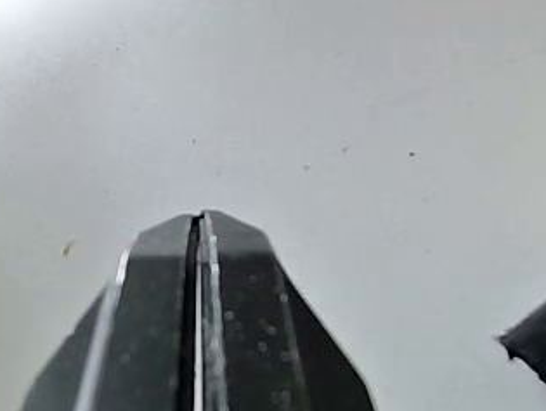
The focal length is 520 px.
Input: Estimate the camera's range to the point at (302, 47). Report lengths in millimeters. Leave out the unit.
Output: 150
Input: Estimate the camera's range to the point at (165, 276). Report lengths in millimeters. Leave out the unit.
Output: 70
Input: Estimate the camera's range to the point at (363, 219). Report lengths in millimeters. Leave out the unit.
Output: 129
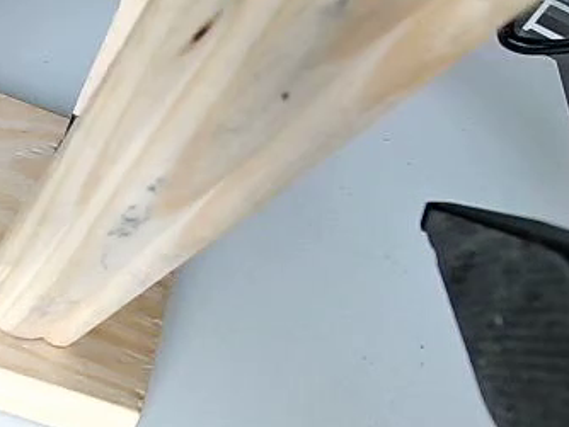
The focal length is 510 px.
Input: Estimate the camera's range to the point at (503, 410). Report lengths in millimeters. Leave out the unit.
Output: 84
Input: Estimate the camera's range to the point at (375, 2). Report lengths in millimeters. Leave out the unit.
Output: 83
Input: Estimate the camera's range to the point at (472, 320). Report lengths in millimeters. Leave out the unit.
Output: 90
